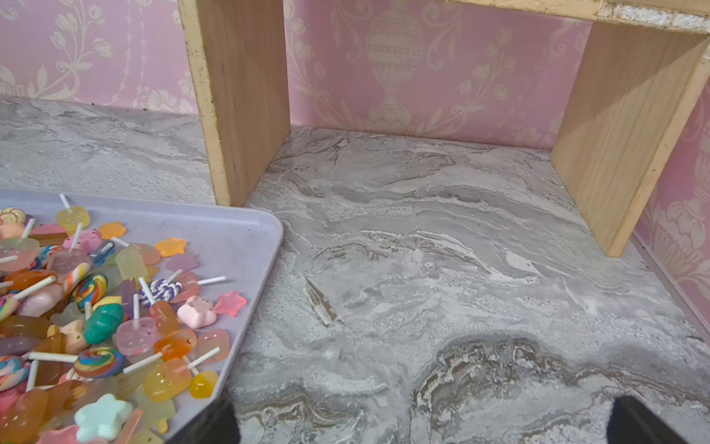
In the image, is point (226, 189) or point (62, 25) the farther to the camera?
point (62, 25)

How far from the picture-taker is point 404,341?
285 millimetres

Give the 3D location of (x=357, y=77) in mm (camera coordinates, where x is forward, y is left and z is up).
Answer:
(553, -8, 196)

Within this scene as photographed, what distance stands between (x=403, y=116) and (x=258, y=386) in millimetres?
425

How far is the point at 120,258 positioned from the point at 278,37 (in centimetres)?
27.2

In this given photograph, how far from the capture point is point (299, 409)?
25.0cm

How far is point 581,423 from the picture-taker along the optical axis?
234 millimetres

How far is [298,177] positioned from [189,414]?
10.36 inches

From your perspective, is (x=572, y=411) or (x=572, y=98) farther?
(x=572, y=98)

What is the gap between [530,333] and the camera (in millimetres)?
288

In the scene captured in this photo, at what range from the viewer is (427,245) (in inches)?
14.43

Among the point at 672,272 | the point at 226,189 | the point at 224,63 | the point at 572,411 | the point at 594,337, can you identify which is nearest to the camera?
the point at 572,411

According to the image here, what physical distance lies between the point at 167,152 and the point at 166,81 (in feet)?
0.518

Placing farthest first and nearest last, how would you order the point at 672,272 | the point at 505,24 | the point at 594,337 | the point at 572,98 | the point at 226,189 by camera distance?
1. the point at 505,24
2. the point at 572,98
3. the point at 672,272
4. the point at 226,189
5. the point at 594,337

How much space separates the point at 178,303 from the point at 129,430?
0.298ft

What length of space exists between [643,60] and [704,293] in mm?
239

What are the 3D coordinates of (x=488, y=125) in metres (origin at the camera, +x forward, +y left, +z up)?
(0.571, -0.212, 0.142)

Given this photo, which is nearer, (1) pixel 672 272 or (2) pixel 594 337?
(2) pixel 594 337

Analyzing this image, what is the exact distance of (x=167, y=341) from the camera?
0.274m

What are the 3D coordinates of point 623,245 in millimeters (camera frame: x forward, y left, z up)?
(344, -268, -22)

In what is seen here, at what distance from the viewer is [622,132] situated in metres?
0.339

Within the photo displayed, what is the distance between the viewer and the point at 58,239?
33.8 cm

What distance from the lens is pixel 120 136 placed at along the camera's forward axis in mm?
514
